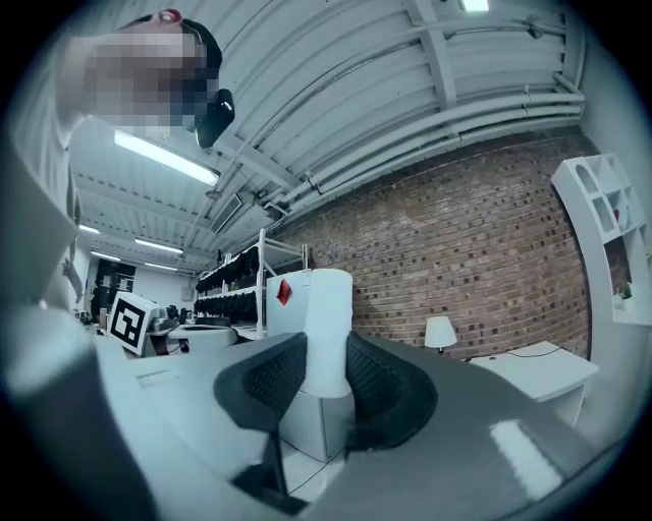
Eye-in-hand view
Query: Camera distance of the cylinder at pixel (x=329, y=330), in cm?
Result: 10.0 centimeters
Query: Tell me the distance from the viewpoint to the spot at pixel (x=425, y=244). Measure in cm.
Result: 111.4 centimeters
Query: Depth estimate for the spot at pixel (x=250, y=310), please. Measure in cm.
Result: 113.3 centimeters
